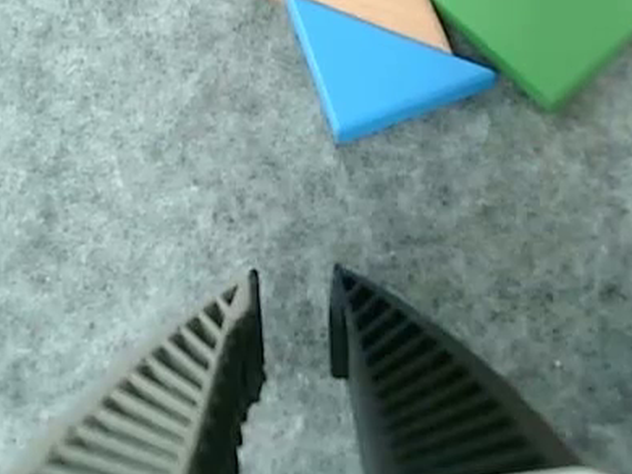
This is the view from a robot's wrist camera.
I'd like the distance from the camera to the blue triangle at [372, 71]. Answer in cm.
15
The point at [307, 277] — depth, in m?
0.15
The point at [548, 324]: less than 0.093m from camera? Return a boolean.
false
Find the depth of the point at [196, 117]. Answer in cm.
16
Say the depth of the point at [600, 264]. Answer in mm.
141
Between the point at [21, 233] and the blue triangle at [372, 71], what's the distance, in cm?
8
